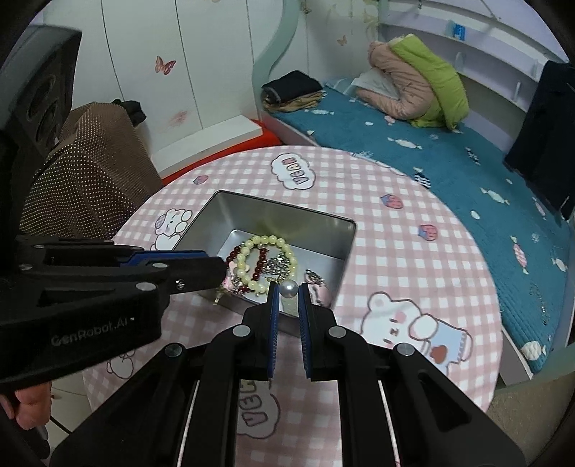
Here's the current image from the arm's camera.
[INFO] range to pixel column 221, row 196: 22 centimetres
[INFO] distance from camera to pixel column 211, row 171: 36 centimetres
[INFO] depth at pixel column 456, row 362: 15 centimetres
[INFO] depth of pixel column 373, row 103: 111 centimetres
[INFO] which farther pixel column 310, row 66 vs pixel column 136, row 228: Pixel column 310, row 66
